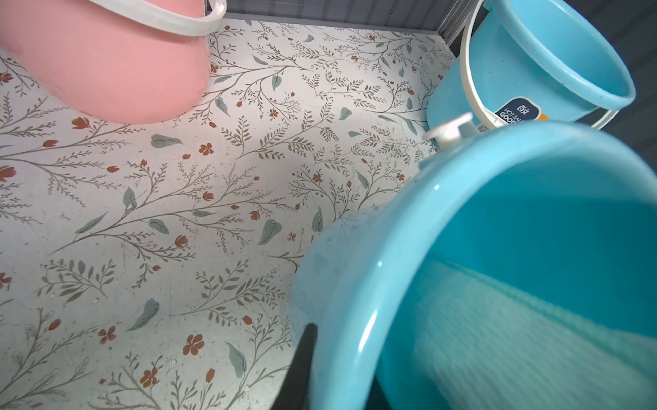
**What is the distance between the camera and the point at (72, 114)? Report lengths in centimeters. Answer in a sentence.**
Relative to the camera, the point at (72, 114) sits at a depth of 25.3 centimeters.

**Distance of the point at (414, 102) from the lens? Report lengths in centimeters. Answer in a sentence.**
Measured from the camera, the point at (414, 102) is 44.8 centimeters away.

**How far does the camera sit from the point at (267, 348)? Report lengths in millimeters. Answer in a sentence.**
Relative to the camera, the point at (267, 348) sits at a depth of 224 millimeters.

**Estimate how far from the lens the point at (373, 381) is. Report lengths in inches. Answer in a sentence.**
The depth of the point at (373, 381) is 2.5 inches.

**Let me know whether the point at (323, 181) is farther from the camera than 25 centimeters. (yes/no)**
yes

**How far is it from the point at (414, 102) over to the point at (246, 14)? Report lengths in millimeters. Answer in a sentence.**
Between the point at (414, 102) and the point at (246, 14), the distance is 337 millimeters.

